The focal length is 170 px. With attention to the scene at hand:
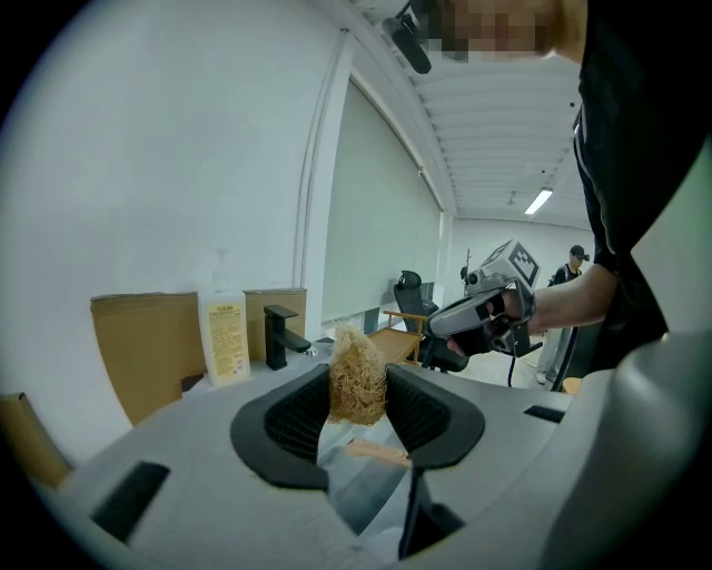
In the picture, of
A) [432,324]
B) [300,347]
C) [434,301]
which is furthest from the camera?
[434,301]

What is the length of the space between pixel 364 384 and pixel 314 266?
56.7cm

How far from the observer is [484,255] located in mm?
3610

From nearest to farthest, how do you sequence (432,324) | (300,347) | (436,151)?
(432,324)
(300,347)
(436,151)

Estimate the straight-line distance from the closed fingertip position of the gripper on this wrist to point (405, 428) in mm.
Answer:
50

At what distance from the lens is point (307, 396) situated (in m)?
0.072

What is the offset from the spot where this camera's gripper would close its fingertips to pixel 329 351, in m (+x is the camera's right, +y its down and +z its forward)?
(-0.094, 0.189, 0.452)

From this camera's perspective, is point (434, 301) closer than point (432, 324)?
No

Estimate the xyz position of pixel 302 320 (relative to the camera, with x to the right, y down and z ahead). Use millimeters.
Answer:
(-190, 137, 586)

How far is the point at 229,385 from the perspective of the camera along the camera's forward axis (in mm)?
302

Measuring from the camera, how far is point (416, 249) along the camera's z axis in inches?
88.34

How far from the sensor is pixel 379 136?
124.6 centimetres

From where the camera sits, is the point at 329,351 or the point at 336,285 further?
the point at 336,285

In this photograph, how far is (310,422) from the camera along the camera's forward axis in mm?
71

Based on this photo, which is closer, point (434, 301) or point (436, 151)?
point (436, 151)

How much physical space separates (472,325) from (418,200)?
97.52 inches

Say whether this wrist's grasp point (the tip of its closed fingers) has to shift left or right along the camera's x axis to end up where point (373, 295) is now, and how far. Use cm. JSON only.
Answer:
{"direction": "right", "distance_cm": 15.2}

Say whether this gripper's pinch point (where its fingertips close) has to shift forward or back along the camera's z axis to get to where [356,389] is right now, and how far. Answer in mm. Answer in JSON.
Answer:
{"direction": "back", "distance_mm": 24}

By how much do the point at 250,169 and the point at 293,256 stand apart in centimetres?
31.6

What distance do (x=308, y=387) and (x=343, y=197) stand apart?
109.2 centimetres

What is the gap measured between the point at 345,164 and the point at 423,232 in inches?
74.14

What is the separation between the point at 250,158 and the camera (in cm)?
39.8

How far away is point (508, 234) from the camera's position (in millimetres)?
3332

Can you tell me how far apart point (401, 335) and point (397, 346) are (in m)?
0.191

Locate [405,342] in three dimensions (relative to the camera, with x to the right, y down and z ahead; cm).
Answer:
(32.8, 38.8, 102.3)

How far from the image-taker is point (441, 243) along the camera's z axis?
364.1 centimetres

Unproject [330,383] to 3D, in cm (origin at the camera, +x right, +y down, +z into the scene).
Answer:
(-1.4, 6.1, 9.2)
